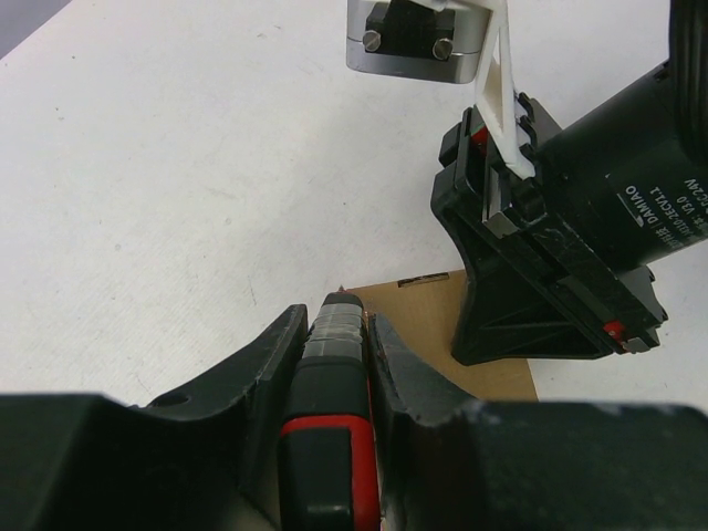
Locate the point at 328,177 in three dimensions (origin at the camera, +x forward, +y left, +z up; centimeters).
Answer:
(32.7, 1.8, 7.0)

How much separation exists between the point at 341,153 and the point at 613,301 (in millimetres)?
229

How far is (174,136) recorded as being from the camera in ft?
1.13

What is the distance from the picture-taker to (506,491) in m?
0.03

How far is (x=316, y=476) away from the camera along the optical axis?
71 millimetres

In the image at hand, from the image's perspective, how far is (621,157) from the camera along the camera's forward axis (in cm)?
13.7

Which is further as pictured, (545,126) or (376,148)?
(376,148)

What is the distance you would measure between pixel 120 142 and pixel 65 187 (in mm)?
54

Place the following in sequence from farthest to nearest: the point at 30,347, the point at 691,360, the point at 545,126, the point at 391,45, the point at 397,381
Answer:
the point at 30,347, the point at 691,360, the point at 545,126, the point at 391,45, the point at 397,381

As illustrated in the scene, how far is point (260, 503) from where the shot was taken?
0.264 feet

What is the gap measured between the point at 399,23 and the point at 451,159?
6.7 cm

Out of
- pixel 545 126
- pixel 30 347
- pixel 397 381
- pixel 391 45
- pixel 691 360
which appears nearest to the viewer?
pixel 397 381

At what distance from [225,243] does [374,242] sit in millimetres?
109

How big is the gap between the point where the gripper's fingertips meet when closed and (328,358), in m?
0.05

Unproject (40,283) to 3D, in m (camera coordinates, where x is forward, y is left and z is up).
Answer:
(0.316, 0.229, -0.010)

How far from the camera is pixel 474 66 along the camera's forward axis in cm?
12.4

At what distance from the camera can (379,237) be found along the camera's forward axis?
31.2 centimetres

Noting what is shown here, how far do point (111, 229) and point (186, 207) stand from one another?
0.06 meters

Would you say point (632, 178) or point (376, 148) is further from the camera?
point (376, 148)

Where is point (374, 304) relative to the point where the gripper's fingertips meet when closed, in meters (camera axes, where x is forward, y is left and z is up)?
(0.094, -0.018, -0.002)

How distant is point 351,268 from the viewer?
30.7 cm

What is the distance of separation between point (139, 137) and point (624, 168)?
338 mm

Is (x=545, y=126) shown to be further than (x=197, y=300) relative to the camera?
No

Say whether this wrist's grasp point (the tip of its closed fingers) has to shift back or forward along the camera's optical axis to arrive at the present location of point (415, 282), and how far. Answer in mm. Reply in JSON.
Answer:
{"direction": "forward", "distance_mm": 99}

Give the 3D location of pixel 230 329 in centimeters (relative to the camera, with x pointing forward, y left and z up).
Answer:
(30.0, 8.4, -4.0)

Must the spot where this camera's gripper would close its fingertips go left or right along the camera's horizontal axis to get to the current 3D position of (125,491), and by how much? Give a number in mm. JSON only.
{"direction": "left", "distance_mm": 16}

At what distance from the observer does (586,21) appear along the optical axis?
1.155ft
